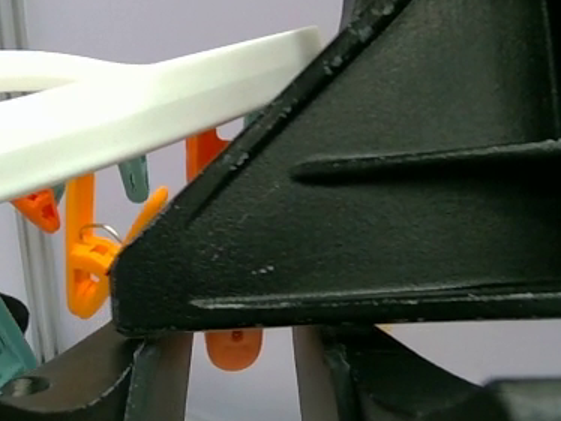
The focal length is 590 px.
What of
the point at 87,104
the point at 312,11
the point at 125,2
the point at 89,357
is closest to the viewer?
the point at 89,357

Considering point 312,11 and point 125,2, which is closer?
point 312,11

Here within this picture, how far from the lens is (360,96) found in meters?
0.094

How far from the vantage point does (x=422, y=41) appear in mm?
95

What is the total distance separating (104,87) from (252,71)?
47 millimetres

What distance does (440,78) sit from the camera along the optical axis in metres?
0.094

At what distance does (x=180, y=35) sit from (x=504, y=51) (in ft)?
1.897

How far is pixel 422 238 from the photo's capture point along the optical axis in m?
0.092

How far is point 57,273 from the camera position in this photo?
2.764ft

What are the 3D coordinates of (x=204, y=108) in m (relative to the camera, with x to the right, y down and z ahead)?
(-0.017, -0.023, 0.131)

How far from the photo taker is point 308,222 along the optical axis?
9.1 centimetres

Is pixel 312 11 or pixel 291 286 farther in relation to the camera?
pixel 312 11

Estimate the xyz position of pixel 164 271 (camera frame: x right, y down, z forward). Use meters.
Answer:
(-0.018, 0.009, 0.090)

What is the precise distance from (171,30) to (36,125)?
1.859 feet

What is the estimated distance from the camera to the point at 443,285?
0.299 ft

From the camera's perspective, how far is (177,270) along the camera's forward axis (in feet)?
0.295

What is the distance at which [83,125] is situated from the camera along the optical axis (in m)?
0.107

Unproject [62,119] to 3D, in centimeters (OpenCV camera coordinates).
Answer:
(-4.0, -1.7, 10.4)

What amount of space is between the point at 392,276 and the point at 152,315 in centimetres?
3.7

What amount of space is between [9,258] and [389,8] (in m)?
0.815

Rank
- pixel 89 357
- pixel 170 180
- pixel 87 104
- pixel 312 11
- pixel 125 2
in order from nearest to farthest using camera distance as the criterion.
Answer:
pixel 89 357, pixel 87 104, pixel 312 11, pixel 125 2, pixel 170 180

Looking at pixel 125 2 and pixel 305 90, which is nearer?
pixel 305 90

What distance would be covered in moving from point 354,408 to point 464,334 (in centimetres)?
59.0
